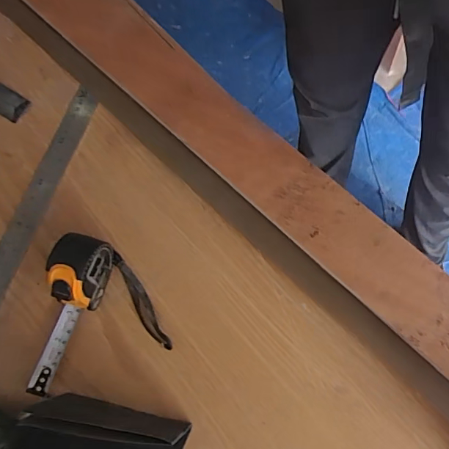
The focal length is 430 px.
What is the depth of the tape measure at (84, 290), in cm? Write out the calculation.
Edges: (109, 243), (27, 392)
True span ≈ 14.7 cm
Apparent span = √((109 − 27)² + (392 − 243)²) = 170 px
Depth = focal length × true span / apparent span = 430 × 14.7 / 170 = 37.2 cm
